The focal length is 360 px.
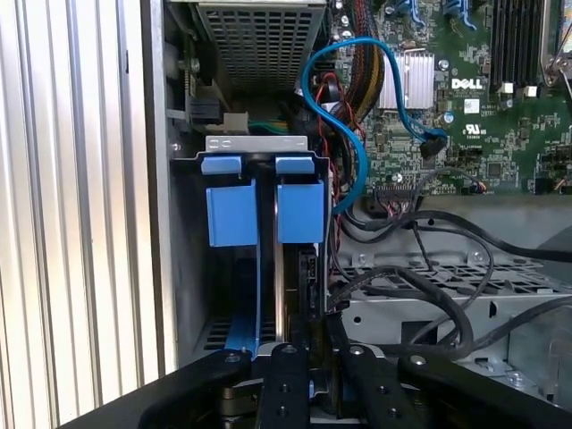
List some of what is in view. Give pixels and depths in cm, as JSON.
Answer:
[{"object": "disk", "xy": [299, 215], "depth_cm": 15.7}]

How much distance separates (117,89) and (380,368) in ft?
0.970

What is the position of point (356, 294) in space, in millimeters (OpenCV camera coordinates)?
(46, 49, 232)

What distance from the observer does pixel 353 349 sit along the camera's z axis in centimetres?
10.8

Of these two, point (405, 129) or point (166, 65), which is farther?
point (405, 129)

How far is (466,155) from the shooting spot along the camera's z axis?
11.70 inches

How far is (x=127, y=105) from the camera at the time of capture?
29.2cm

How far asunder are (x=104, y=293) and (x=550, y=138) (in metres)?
0.409

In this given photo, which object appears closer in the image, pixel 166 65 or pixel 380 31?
pixel 166 65

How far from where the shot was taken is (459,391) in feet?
0.276

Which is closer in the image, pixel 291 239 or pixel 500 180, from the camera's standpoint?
pixel 291 239

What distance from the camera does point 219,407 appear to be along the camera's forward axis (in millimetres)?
95

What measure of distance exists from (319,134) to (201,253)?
10.6 cm

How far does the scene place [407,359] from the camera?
9.9cm

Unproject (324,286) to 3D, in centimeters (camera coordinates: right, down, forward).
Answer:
(1.9, 3.2, 17.0)

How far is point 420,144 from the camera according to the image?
0.295m

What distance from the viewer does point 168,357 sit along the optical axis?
0.150 metres

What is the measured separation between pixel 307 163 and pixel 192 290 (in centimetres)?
9.7
